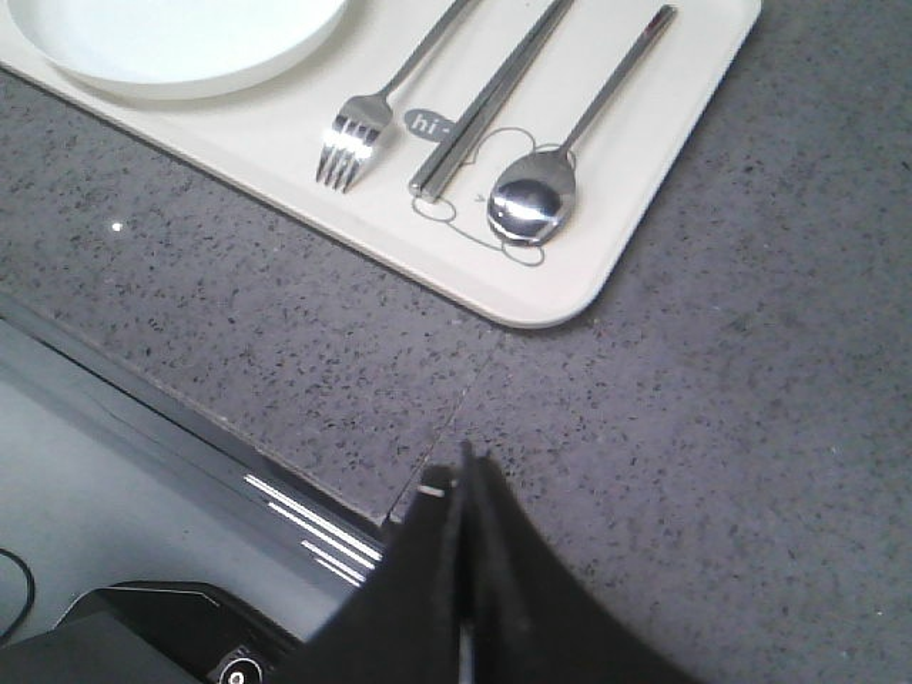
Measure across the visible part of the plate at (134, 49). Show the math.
Real size ≈ 13.9 cm
Edges: (37, 49), (314, 49)
Size in pixels = 314 - 37 = 277 px
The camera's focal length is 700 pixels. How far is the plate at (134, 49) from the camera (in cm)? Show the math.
Distance = focal length * real size / size in pixels = 700 * 13.9 / 277 = 35.1 cm
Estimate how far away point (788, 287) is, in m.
0.310
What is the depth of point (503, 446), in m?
0.274
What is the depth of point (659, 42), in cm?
38.0
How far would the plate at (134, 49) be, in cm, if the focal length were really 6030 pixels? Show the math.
Distance = focal length * real size / size in pixels = 6030 * 13.9 / 277 = 302.6 cm
